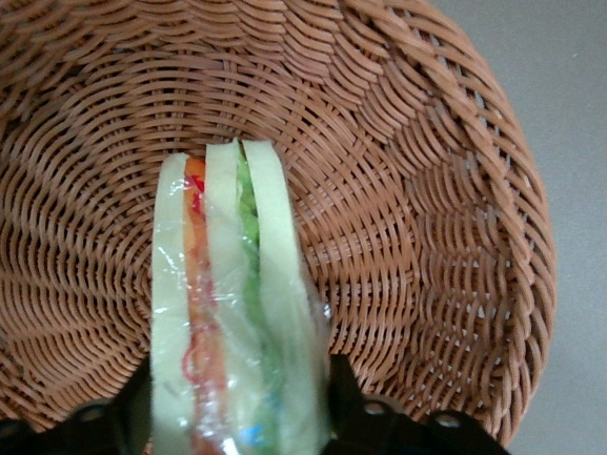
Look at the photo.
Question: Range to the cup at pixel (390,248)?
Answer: I don't see the cup anywhere in the frame.

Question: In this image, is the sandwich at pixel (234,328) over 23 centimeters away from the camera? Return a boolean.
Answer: False

